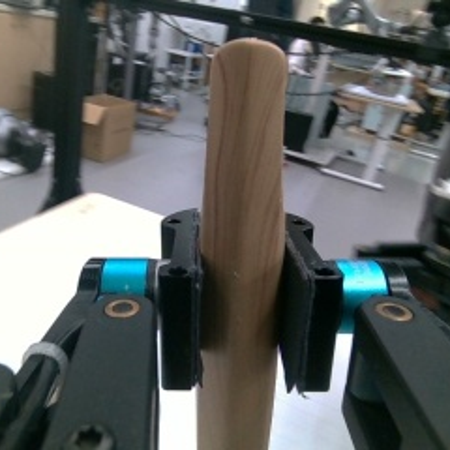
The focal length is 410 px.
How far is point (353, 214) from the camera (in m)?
2.639
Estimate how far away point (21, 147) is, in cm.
227.9
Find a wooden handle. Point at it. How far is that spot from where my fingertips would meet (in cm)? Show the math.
Where the fingertips would meet: pixel (227, 251), depth ≈ 11.4 cm
Wooden handle: pixel (244, 188), depth ≈ 8.4 cm
Ahead = object depth - fingertip depth = 8.4 - 11.4 = -3.0 cm
Right of the fingertips ≈ 0.1 cm
Down from the fingertips ≈ -1.5 cm
Total distance = √(ahead² + right² + down²) = √((-3.0)² + 0.1² + (-1.5)²) = 3.4 cm
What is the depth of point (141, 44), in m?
3.594
